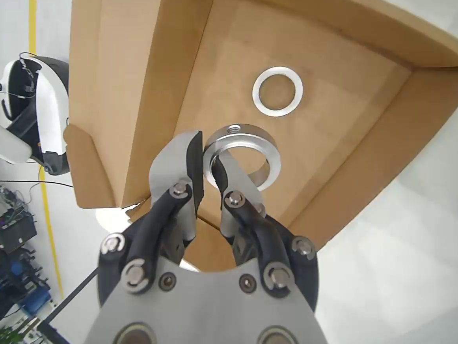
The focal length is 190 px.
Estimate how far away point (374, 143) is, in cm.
17.0
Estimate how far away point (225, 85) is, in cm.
22.0
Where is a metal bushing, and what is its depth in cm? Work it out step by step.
Location: (285, 71)
Edges: (252, 91), (302, 91)
Size in the image = 302 - 252 = 50 px
Real size ≈ 4.9 cm
Depth = focal length · real size / size in the image = 190 · 4.9 / 50 = 18.6 cm
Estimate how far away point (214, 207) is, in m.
0.29
